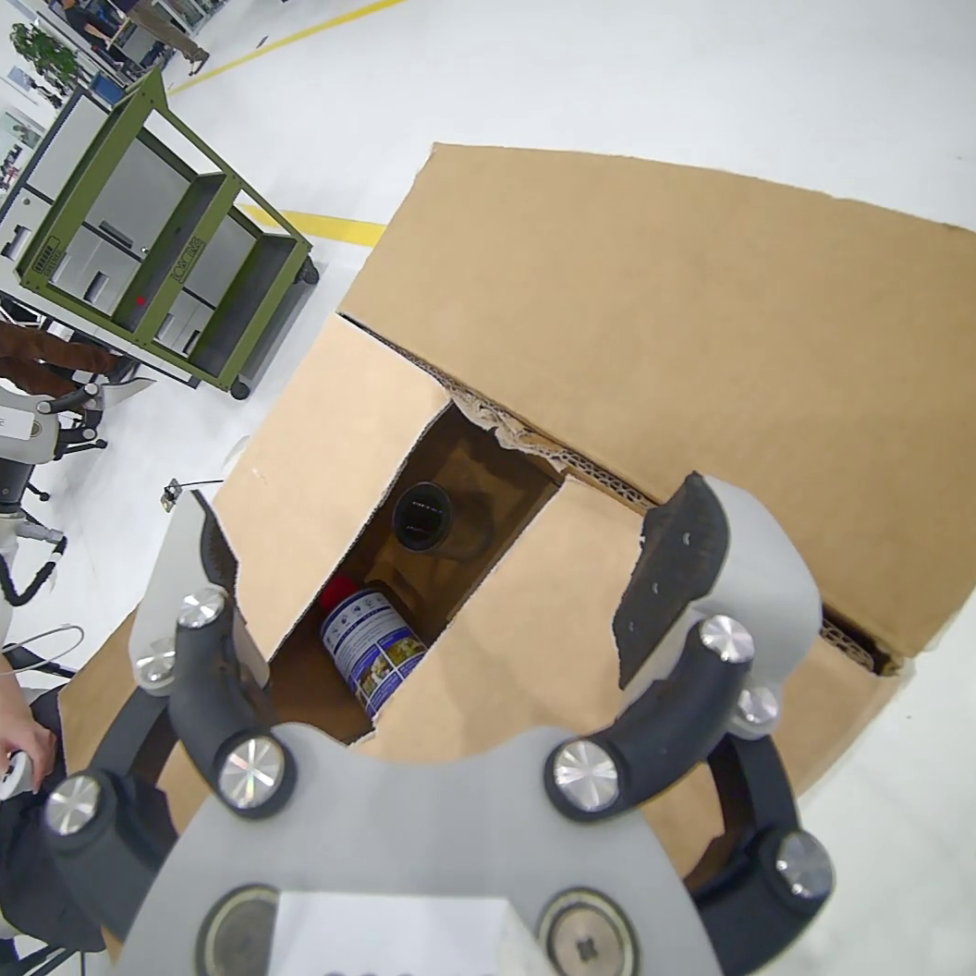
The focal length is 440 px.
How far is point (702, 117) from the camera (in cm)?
101.9
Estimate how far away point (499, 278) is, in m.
0.210
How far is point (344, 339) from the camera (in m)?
0.285
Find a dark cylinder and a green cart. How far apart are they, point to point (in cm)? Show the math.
Dark cylinder: at (422, 518), depth ≈ 33.2 cm
Green cart: at (141, 250), depth ≈ 151.0 cm
Offset across the image ≈ 129.2 cm
Depth offset = 151.0 - 33.2 = 117.8 cm
Total distance = √(offset across the image² + depth offset²) = √(129.2² + 117.8²) = 174.8 cm
